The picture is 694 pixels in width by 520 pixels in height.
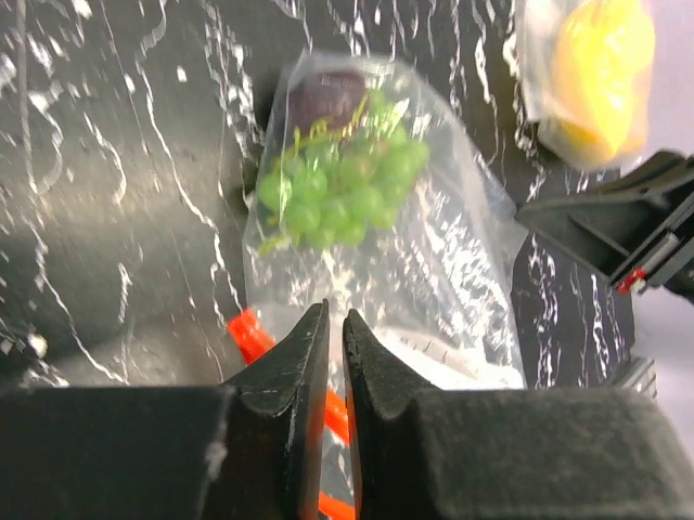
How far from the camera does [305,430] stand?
2.80 inches

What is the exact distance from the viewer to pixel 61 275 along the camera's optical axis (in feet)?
0.62

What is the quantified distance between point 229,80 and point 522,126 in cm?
30.4

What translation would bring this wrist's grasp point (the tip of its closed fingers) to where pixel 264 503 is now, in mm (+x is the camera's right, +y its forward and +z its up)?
(-8, -97, -11)

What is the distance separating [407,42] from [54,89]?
0.24 meters

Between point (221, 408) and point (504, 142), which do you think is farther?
point (504, 142)

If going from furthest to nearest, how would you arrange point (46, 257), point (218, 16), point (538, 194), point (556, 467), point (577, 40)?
point (538, 194) → point (577, 40) → point (218, 16) → point (46, 257) → point (556, 467)

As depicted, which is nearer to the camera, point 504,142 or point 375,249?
point 375,249

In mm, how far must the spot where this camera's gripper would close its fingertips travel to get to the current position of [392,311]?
129

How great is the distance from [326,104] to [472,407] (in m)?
0.21

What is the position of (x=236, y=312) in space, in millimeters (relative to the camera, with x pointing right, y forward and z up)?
(-58, 241, -28)

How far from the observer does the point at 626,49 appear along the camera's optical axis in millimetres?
383

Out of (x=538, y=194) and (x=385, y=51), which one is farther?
(x=538, y=194)

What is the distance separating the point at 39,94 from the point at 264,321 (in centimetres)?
15.2

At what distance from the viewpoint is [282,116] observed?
0.745 feet

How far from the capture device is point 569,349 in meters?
0.50

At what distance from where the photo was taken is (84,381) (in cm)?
19.6

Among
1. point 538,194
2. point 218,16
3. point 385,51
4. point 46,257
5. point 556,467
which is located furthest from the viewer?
point 538,194

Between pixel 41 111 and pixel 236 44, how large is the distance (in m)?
0.11

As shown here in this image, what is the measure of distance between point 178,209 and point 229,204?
0.093 feet

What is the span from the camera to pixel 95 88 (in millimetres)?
194

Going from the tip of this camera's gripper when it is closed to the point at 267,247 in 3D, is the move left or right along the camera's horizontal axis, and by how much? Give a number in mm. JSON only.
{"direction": "left", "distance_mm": 39}

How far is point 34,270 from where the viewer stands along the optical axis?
0.601 feet

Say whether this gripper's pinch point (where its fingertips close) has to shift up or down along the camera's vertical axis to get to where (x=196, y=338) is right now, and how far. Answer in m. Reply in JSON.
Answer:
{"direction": "down", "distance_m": 0.022}

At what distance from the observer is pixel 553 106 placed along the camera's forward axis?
1.181ft

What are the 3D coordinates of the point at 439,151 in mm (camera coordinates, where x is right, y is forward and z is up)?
(63, 268, 71)

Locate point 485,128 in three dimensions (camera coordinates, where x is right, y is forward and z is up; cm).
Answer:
(13.1, 37.9, 12.1)
